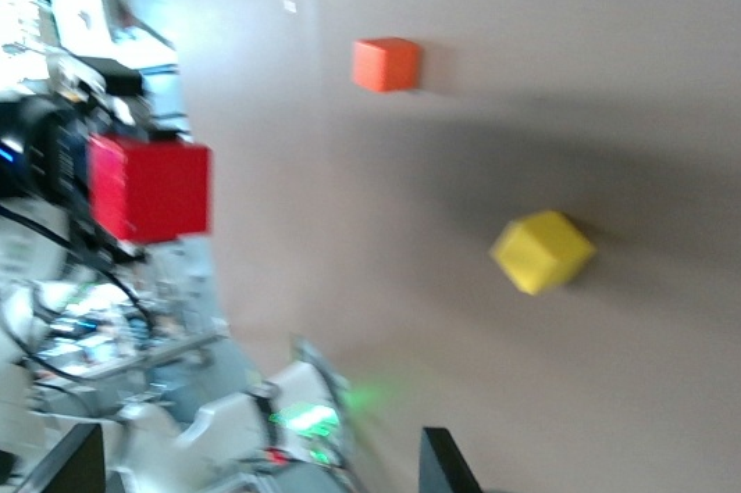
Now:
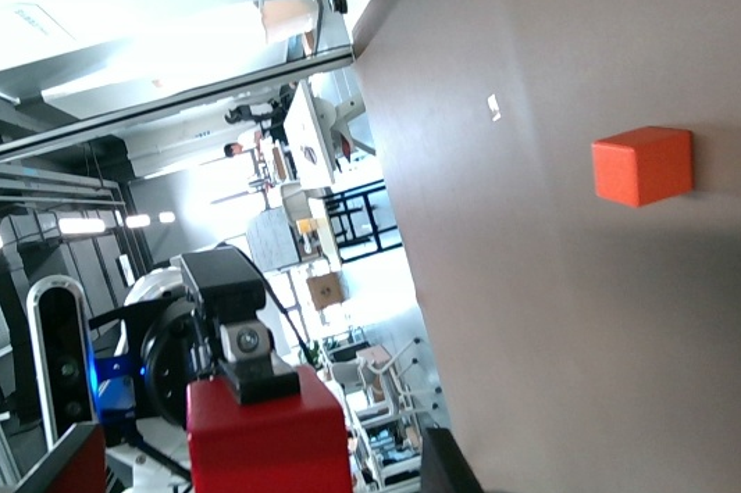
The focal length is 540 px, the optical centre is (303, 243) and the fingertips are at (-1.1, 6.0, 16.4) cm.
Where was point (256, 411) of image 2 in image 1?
[159, 145]
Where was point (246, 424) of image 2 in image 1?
[156, 150]
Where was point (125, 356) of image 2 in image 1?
out of view
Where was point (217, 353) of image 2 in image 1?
[114, 121]
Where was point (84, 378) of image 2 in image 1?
out of view
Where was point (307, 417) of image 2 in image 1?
[188, 151]
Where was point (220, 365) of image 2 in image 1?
[116, 129]
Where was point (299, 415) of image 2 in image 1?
[184, 150]
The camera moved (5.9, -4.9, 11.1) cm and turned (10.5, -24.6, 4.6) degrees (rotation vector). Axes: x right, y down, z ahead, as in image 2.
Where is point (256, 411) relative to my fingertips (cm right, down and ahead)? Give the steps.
In image 1: (159, 145)
Lens distortion: small
With the camera's turn undone = (159, 145) rotated by (-10.5, 24.6, -4.6) degrees = (393, 250)
Parallax in y = 250 - 411 = -161 px
Pixels from centre = 250 - 243 = 7 px
Depth = (focal length · move down - pixels from centre · move ahead) / parallax = (540 · (-4.9) - 7 · 11.1) / (-161) = (-2646 - 77.7) / (-161) = -2723.7 / (-161) = 16.9 cm
Right of the camera = (x - centre x) · depth / focal length = (256 - 303) · 16.9 / 540 = -1.5 cm
Down from the camera = (y - centre y) · depth / focal length = (411 - 243) · 16.9 / 540 = 5.3 cm
Offset = (right, down, depth) - fingertips = (-1.5, 5.3, 16.9) - (-1.1, 6.0, 16.4) = (-0.4, -0.7, 0.5) cm
If I closed now, would that point be between the fingertips? maybe
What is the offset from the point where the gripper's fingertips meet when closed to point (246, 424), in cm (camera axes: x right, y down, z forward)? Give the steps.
In image 1: (156, 150)
Lens distortion: small
With the camera's turn undone = (156, 150) rotated by (-10.5, 24.6, -4.6) degrees = (390, 255)
Parallax in y = 255 - 424 = -169 px
Pixels from centre = 255 - 243 = 12 px
Depth = (focal length · move down - pixels from centre · move ahead) / parallax = (540 · (-4.9) - 12 · 11.1) / (-169) = (-2646 - 133.2) / (-169) = -2779.2 / (-169) = 16.4 cm
Right of the camera = (x - centre x) · depth / focal length = (246 - 303) · 16.4 / 540 = -1.7 cm
Down from the camera = (y - centre y) · depth / focal length = (424 - 243) · 16.4 / 540 = 5.5 cm
Offset = (right, down, depth) - fingertips = (-1.7, 5.5, 16.4) - (-1.1, 6.0, 16.4) = (-0.6, -0.5, 0.0) cm
If I closed now, would that point be between the fingertips? yes
